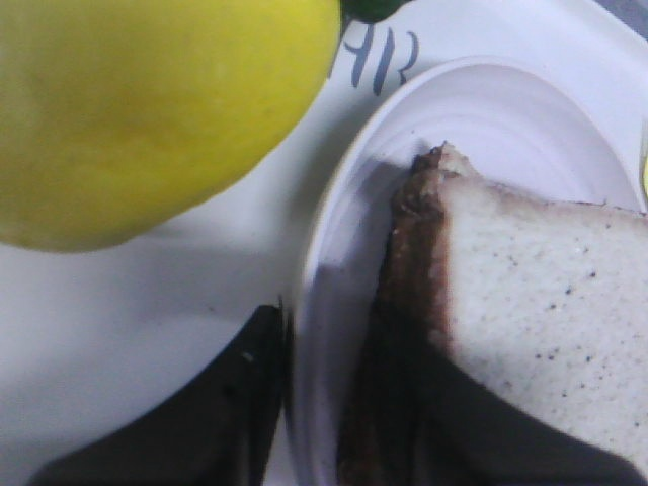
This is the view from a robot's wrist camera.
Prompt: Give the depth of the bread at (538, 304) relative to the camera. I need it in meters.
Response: 0.145 m

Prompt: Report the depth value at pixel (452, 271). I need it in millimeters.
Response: 140 mm

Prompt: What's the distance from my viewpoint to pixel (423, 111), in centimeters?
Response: 17.0 cm

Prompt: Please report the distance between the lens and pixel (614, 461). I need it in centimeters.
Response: 6.2 cm

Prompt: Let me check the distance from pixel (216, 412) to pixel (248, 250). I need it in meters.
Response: 0.074 m

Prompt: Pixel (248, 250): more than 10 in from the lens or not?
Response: no

